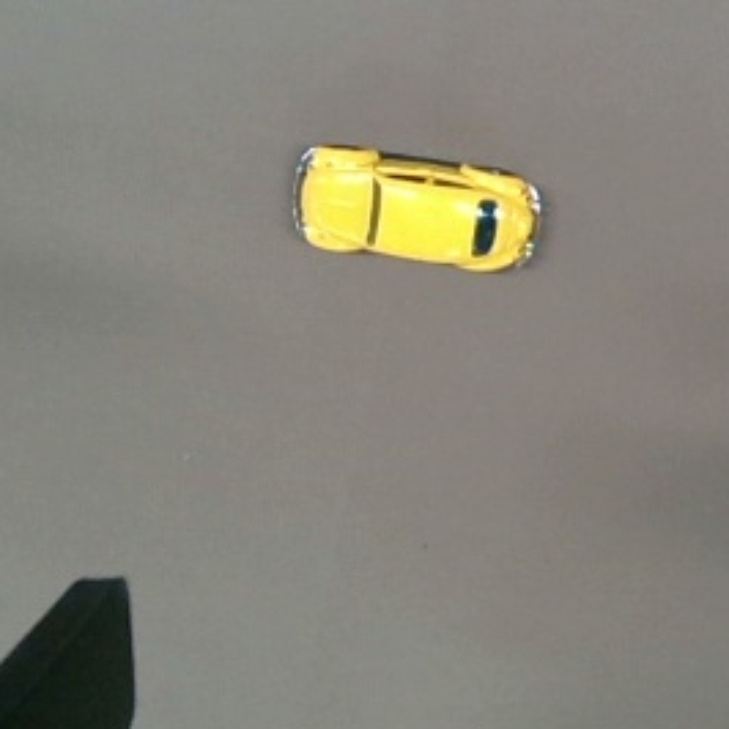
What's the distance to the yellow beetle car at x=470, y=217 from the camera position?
46.6 centimeters

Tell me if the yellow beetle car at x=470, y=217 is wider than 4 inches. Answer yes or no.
no

